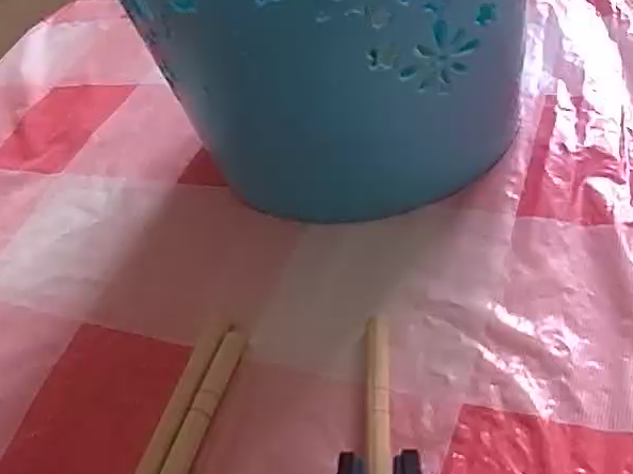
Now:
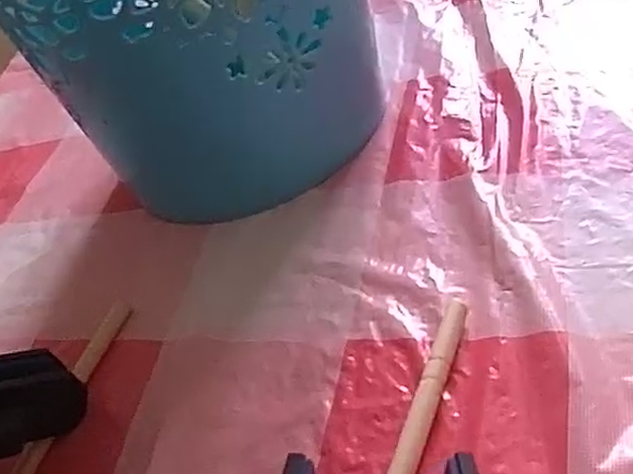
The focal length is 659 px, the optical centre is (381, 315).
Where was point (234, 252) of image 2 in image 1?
[333, 265]
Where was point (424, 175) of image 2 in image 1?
[563, 215]
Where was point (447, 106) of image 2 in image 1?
[591, 135]
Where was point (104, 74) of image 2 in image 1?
[215, 35]
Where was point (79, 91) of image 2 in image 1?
[180, 48]
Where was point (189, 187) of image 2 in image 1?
[291, 180]
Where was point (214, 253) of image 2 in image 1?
[308, 261]
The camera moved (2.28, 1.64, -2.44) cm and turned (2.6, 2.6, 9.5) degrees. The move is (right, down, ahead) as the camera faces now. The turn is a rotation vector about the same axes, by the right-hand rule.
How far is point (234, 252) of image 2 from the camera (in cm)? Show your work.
In image 1: (333, 265)
Lens distortion: small
Without the rotation = (333, 265) rotated by (-2.6, -2.6, -9.5) degrees = (298, 306)
Shift in x = 298 − 234 = 64 px
Pixels from centre = 298 − 381 = -83 px
Depth = (focal length × move right − pixels from centre × move ahead) / shift = (659 × 2.28 − (-83) × (-2.44)) / 64 = (1502.52 − 202.52) / 64 = 1300 / 64 = 20.3 cm
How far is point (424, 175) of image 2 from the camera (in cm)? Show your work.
In image 1: (563, 215)
Lens distortion: small
Without the rotation = (563, 215) rotated by (-2.6, -2.6, -9.5) degrees = (514, 221)
Shift in x = 514 − 424 = 90 px
Pixels from centre = 514 − 381 = 133 px
Depth = (focal length × move right − pixels from centre × move ahead) / shift = (659 × 2.28 − 133 × (-2.44)) / 90 = (1502.52 − (-324.52)) / 90 = 1827.04 / 90 = 20.3 cm
